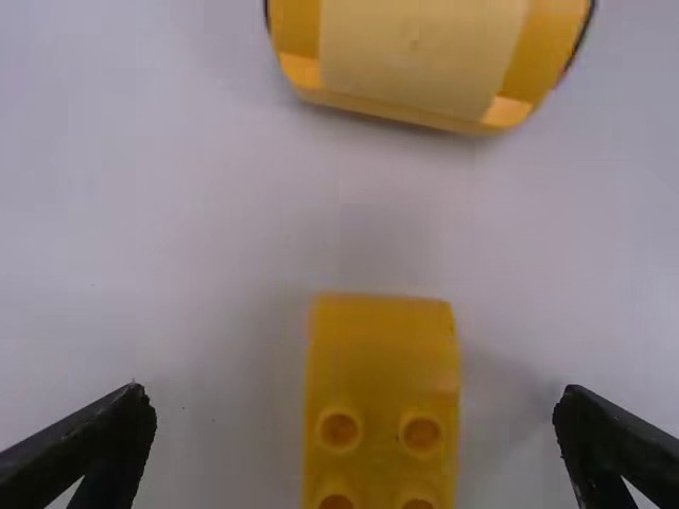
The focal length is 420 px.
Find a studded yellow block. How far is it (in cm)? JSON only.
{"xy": [383, 399], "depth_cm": 8.1}
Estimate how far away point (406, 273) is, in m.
0.104
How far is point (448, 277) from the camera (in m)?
0.103
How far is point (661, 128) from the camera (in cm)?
10.0
